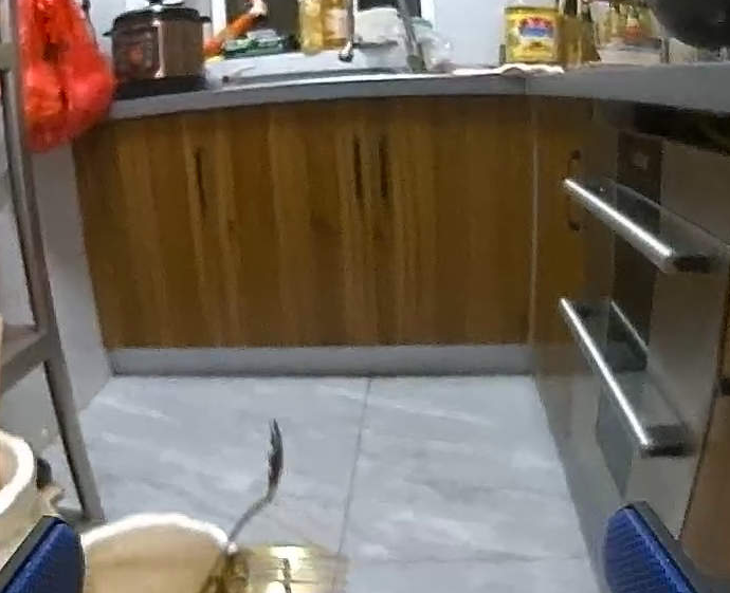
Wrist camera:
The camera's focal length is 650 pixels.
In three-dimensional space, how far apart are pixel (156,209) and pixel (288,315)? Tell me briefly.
Straight line: 0.45 m.

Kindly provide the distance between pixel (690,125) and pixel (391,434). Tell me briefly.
About 1.03 m.

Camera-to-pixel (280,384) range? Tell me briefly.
Somewhere near 1.74 m.

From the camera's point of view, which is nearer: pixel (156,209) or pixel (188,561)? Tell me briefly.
Looks like pixel (188,561).

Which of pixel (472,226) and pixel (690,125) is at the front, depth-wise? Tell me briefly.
Pixel (690,125), by the look of it.

